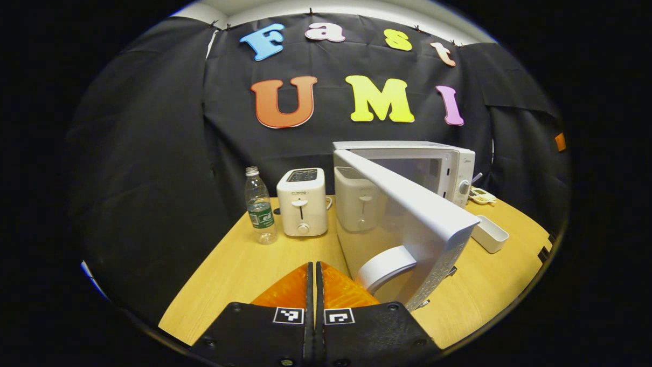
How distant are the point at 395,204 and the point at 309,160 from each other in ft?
2.154

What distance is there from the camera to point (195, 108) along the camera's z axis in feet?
1.794

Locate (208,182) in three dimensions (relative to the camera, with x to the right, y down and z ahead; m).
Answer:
(-0.534, -0.009, 0.657)

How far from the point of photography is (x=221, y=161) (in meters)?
0.693

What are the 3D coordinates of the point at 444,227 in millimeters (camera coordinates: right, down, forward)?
(63, 26, 73)

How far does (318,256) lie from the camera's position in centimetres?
34.8

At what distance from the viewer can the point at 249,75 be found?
620 millimetres

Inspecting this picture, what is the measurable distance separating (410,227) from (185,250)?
2.824 ft

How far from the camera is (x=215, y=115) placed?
0.633 m

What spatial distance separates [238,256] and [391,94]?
0.970 m

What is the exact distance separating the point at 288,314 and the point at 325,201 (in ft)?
1.203

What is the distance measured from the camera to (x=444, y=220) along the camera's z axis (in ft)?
0.256

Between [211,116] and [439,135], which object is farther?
[439,135]

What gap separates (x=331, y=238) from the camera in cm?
41.3

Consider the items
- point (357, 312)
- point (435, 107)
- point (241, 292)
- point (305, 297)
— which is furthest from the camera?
point (435, 107)

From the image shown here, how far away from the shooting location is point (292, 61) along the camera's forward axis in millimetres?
634

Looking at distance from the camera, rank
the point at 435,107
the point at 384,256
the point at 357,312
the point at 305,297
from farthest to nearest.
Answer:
the point at 435,107, the point at 384,256, the point at 305,297, the point at 357,312

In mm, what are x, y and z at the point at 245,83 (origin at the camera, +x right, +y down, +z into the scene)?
(-375, -549, 628)

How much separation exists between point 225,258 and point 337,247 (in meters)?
0.270

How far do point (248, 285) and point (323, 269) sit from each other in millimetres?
237

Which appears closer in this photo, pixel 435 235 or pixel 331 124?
pixel 435 235

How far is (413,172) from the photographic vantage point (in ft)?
1.707

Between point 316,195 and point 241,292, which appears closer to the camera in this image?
point 241,292
